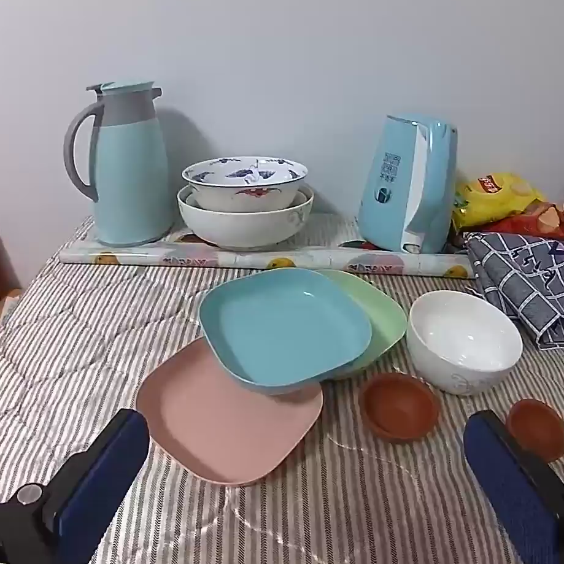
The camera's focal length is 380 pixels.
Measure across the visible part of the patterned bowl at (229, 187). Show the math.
True size ≈ 14.4 cm
Edge pixels: (190, 184), (301, 184)
Size in the image = 301 − 190 = 111 px
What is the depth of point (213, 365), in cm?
34.5
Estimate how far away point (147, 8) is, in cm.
41.9
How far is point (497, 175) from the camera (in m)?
0.582
